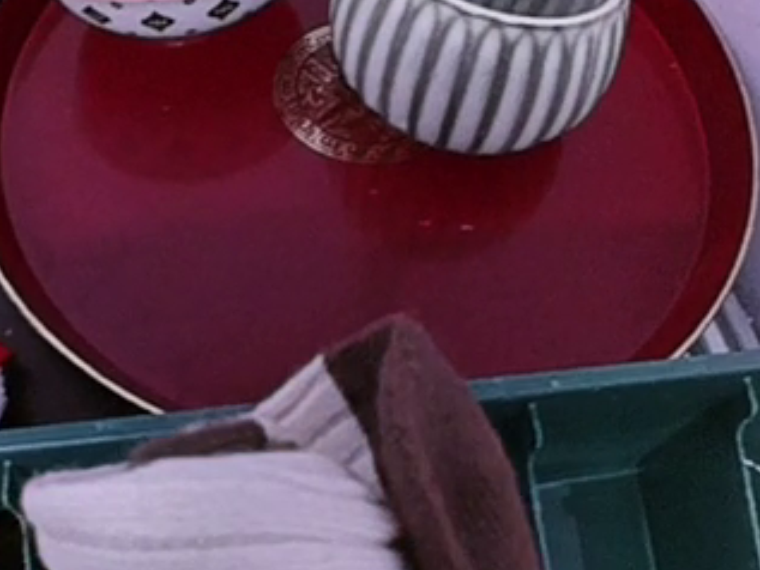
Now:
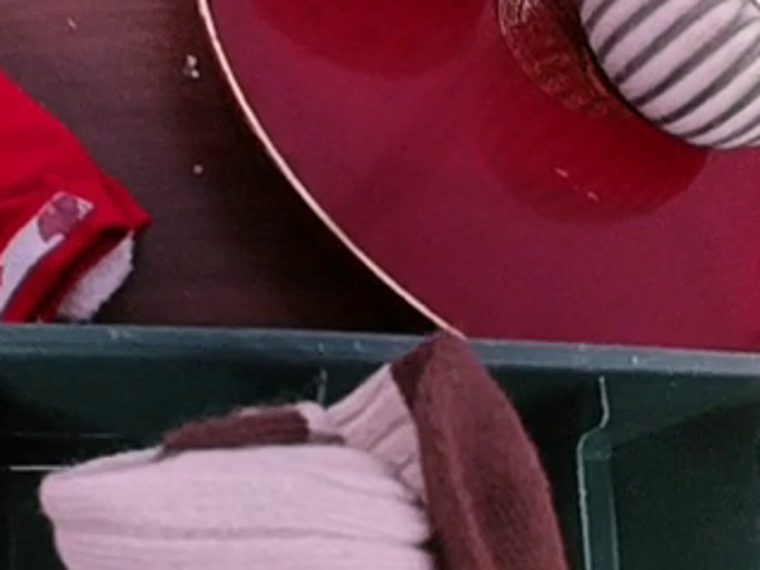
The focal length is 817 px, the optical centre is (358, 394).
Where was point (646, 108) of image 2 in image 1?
[422, 140]
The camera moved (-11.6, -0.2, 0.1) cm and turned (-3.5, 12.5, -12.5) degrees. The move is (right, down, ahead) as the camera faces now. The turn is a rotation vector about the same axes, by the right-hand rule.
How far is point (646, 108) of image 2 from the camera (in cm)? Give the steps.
In image 1: (422, 140)
Lens distortion: too large to triangulate
Depth ≈ 26.1 cm
